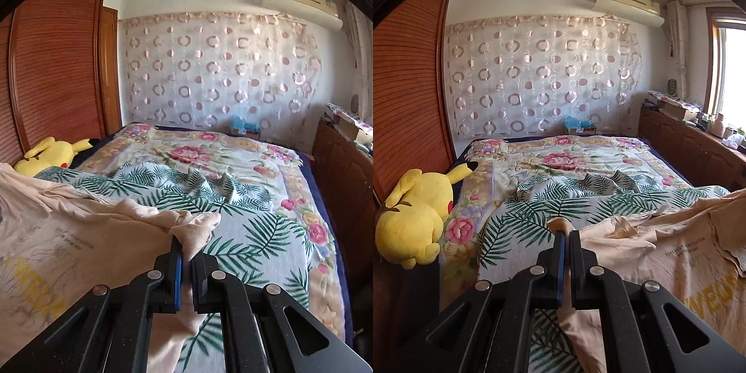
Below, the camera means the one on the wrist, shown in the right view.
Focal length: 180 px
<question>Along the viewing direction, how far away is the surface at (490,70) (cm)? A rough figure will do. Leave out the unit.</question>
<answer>143</answer>
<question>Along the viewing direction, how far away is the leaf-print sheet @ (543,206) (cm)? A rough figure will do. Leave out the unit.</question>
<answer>32</answer>
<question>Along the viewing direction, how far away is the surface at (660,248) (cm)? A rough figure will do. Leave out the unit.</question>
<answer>22</answer>
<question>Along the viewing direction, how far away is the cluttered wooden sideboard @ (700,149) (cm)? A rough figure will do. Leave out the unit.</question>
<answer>115</answer>
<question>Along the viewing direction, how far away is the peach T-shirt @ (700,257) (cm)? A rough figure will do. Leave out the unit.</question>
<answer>20</answer>
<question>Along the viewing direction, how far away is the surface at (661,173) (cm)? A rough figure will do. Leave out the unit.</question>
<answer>97</answer>
